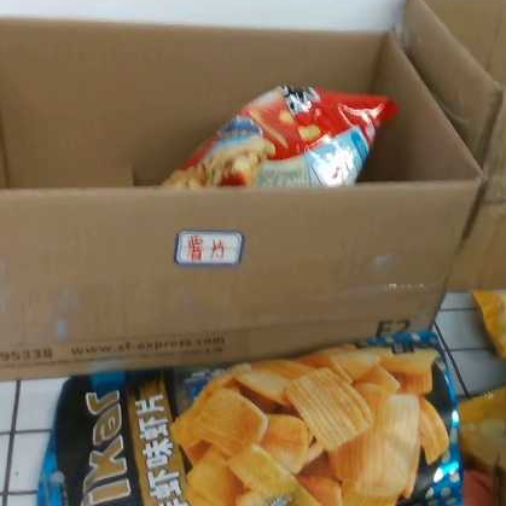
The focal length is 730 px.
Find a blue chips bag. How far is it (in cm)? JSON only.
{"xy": [348, 424], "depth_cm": 38.1}
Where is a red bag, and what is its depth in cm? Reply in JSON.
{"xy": [294, 138], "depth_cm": 49.9}
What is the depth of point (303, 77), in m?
0.607
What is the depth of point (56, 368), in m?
0.463
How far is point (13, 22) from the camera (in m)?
0.528
